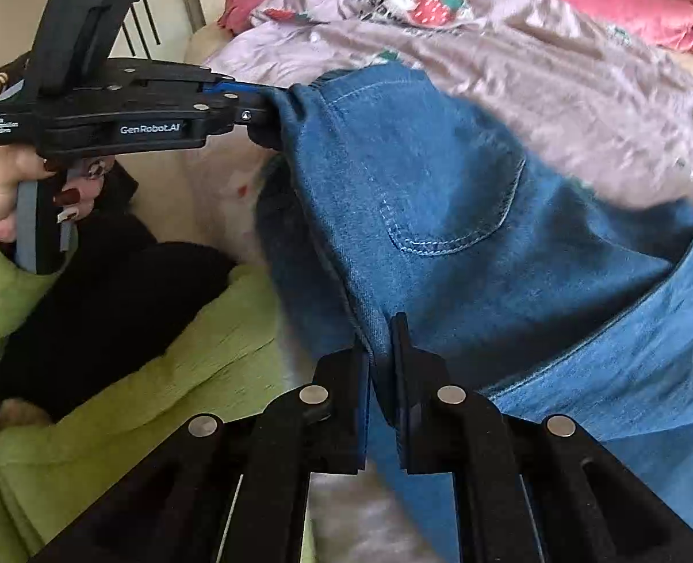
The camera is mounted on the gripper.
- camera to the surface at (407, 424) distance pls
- 7.6 centimeters
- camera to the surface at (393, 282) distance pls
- 13.6 centimeters
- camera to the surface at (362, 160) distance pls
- 15.1 centimeters
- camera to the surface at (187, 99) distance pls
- 13.0 centimeters
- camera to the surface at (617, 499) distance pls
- 4.2 centimeters
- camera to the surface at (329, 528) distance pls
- 13.6 centimeters
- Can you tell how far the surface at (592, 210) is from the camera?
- 14.5 centimeters
